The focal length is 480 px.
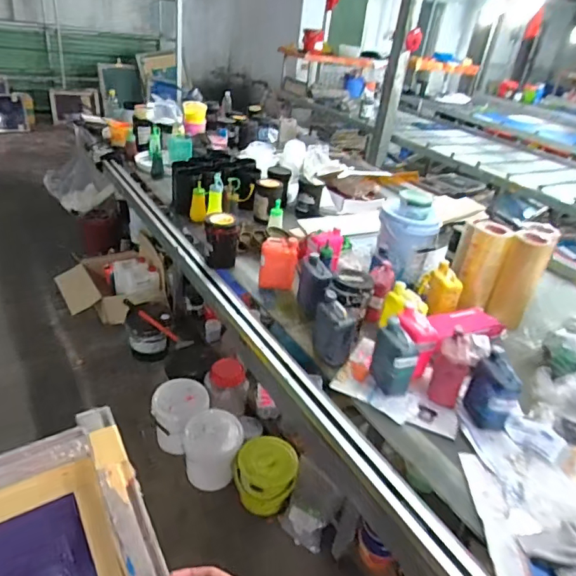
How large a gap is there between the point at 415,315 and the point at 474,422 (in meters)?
0.270

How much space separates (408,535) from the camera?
804 millimetres

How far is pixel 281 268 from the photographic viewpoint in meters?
1.396

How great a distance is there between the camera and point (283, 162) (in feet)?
7.174

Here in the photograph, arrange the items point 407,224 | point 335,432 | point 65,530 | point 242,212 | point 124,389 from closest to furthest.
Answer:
1. point 65,530
2. point 335,432
3. point 407,224
4. point 242,212
5. point 124,389

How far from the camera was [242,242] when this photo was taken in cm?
166.0

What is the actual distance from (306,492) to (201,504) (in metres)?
0.387

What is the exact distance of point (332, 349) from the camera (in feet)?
3.766

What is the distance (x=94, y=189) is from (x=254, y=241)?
140.5 cm

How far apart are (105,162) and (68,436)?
5.883 feet

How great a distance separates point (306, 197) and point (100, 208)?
1.395 metres

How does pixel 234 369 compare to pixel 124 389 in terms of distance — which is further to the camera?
pixel 124 389

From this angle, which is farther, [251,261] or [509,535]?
[251,261]

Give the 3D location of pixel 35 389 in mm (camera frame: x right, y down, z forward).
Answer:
(-1039, 416, 1963)

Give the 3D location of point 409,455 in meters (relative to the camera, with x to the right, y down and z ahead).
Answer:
(0.250, 0.346, 0.984)

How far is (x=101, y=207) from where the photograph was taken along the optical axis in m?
2.693

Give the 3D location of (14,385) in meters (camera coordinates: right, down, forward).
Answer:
(-1.137, 0.404, 1.984)

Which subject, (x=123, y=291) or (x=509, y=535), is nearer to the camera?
(x=509, y=535)

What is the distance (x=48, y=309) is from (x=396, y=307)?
1900 mm

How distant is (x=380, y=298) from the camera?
1.300 metres

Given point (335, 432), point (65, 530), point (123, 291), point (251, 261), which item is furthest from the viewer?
point (123, 291)

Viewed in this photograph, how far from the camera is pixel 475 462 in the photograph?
971 millimetres

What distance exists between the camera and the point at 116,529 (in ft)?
1.752
